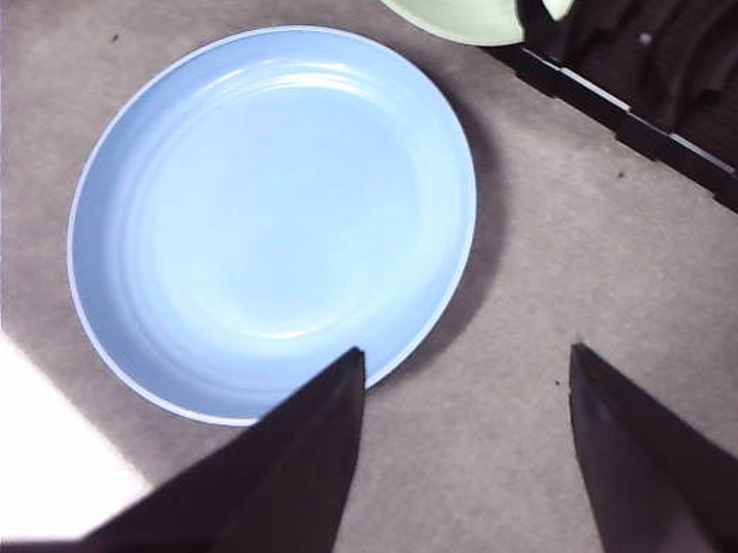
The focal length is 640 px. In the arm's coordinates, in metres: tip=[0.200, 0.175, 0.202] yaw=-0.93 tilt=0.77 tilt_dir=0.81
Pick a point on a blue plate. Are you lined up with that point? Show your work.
Blue plate: pixel (267, 218)
Where the gripper would land if lowered vertically: (523, 430)
Gap right in the image: about -0.126 m
Gap up in the image: about 0.100 m
Image right, in the arm's axes = (cos(yaw), sin(yaw)) = (cos(-0.93), sin(-0.93)) = (0.598, -0.802)
Image up, in the arm's axes = (-sin(yaw), cos(yaw)) = (0.802, 0.598)
Move = gap right * image right + gap up * image up = -0.126 * (0.598, -0.802) + 0.100 * (0.802, 0.598) = (0.005, 0.161) m
Goal = tip + move = (0.200, 0.175) + (0.005, 0.161) = (0.205, 0.336) m
Distance to move = sqrt(0.005^2 + 0.161^2) = 0.161 m
Lined up (within 0.02 m)? 0.161 >= 0.02, so no
